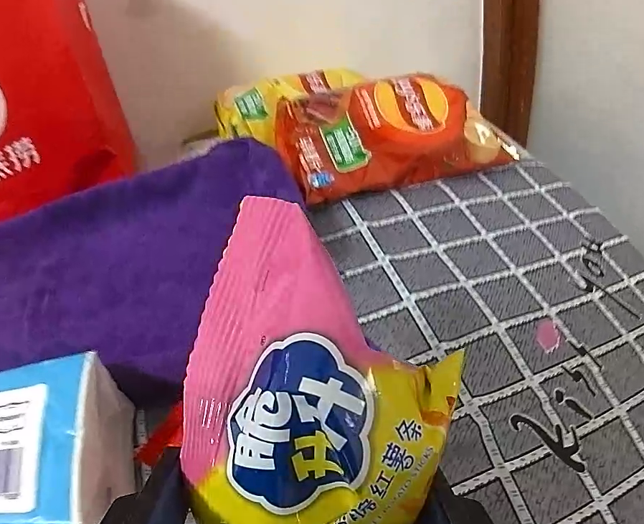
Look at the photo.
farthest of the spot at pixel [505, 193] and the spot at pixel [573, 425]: spot at pixel [505, 193]
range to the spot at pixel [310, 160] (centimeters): 33.2
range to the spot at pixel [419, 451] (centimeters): 8.6
